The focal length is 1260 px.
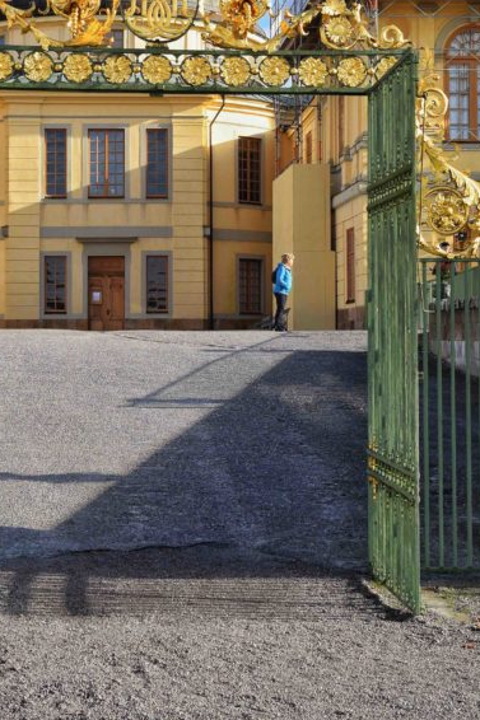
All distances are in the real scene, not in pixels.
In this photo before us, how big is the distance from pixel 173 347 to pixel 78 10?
37.9 ft

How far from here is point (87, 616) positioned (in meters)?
7.67

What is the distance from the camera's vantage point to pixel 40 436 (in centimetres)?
1280

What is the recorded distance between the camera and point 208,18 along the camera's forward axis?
8089 mm

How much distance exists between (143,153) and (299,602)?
1063 inches

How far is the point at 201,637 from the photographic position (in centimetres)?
719

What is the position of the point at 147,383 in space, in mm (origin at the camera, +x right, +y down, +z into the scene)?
(-1170, 294, 15838)

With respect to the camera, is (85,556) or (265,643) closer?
(265,643)

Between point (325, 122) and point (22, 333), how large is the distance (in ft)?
46.2

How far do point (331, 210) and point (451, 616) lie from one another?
80.8 feet

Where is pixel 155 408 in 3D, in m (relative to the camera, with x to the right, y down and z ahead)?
(-0.95, 0.55, 14.27)

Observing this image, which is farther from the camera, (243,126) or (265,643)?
(243,126)

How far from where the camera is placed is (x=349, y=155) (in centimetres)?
2976

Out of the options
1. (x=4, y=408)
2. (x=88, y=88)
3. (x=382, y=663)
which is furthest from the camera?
(x=4, y=408)

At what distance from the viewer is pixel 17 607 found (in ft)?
25.8

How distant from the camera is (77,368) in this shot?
16.7m

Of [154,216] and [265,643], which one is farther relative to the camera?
[154,216]

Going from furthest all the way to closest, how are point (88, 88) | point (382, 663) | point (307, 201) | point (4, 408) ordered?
1. point (307, 201)
2. point (4, 408)
3. point (88, 88)
4. point (382, 663)

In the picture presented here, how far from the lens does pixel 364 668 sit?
663 centimetres

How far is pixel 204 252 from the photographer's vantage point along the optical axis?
3400 centimetres

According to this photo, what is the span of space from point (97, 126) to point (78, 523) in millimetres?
25127

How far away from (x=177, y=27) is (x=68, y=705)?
4557 mm

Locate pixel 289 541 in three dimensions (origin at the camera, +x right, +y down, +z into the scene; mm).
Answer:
(378, 1391, 9824)
